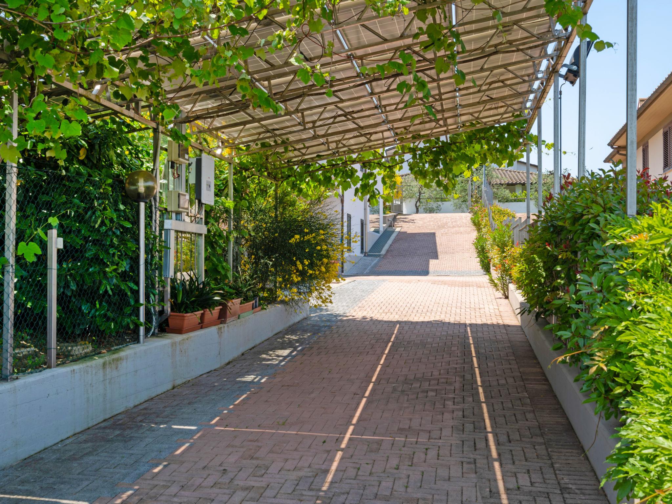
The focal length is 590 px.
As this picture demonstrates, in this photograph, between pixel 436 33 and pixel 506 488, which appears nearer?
pixel 506 488

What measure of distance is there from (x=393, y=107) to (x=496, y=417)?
265 inches

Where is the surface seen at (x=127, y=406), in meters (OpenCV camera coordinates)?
(-2.00, 1.48, 5.68)

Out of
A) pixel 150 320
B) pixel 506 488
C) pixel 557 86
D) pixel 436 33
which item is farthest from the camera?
pixel 557 86

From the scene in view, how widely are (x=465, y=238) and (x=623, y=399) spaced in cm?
3231

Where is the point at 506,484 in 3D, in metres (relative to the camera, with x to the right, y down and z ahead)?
(1.11, 1.52, 3.87)

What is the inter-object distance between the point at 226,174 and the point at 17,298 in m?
5.21

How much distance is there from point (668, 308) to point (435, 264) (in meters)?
24.4

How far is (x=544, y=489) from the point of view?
379cm

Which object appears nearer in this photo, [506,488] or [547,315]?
[506,488]

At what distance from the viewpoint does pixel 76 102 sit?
17.5 feet

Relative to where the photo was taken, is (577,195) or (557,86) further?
(557,86)

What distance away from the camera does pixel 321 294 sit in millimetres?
11086

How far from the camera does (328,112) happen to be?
10109mm

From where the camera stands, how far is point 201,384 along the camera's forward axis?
677 centimetres

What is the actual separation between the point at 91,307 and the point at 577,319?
462cm

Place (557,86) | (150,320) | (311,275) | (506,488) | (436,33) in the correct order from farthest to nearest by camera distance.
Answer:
(311,275) → (557,86) → (150,320) → (436,33) → (506,488)

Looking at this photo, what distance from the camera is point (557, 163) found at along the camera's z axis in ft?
26.6

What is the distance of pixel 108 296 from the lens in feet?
20.5

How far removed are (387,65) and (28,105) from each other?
3.37 m

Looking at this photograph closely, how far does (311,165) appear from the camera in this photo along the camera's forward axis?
1156 cm

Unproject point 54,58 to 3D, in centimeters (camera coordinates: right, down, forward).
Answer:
(-223, -154, 469)

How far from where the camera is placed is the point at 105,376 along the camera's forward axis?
536cm
